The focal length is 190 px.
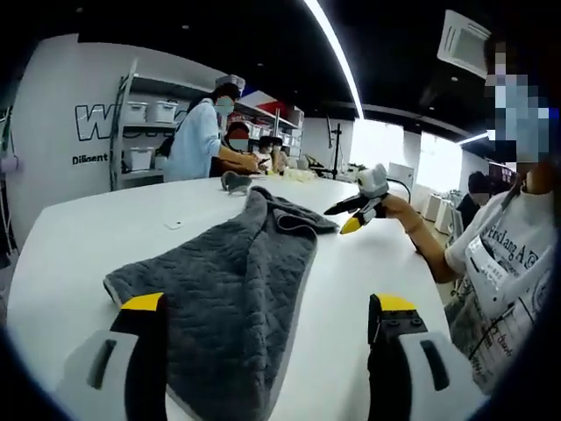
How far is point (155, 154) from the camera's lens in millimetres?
2144

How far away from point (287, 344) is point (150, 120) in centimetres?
228.7

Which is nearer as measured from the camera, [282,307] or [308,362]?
[308,362]

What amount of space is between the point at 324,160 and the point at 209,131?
496.4 cm

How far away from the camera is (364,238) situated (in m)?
0.46

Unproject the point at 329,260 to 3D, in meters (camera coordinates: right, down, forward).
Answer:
(0.103, 0.091, 0.336)

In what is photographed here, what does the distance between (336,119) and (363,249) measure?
620.1cm

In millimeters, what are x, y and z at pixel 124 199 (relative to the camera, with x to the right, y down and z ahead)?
(-591, -50, 547)

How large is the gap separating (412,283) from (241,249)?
0.32 m

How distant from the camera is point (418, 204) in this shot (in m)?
4.51

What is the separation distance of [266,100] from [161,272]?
500.1cm

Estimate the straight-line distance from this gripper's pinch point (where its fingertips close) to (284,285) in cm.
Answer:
13.0

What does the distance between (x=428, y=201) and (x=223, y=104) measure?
18.160ft

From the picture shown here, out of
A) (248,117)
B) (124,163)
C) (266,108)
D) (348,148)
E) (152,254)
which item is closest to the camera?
(152,254)

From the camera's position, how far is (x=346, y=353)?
0.465 feet

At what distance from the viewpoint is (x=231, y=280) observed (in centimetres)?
23.8

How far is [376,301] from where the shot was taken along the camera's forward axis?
0.09 metres

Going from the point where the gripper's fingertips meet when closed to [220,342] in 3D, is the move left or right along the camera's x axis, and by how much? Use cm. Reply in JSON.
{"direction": "left", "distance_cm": 5.0}

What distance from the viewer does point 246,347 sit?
0.450 feet

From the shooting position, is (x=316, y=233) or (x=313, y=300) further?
(x=316, y=233)

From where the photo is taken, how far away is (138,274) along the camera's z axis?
0.629 ft

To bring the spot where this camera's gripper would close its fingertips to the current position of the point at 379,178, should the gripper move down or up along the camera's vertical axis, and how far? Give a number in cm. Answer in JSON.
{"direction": "up", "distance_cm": 13.3}

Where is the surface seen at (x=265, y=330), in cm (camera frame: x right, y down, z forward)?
(-1.1, 12.1, 16.3)

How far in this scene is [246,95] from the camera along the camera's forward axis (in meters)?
3.54

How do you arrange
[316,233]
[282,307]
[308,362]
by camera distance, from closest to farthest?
[308,362] → [282,307] → [316,233]

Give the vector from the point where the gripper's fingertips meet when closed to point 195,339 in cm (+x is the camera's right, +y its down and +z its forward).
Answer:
(-7.5, 7.2, 1.0)

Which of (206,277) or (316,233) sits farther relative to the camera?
(316,233)
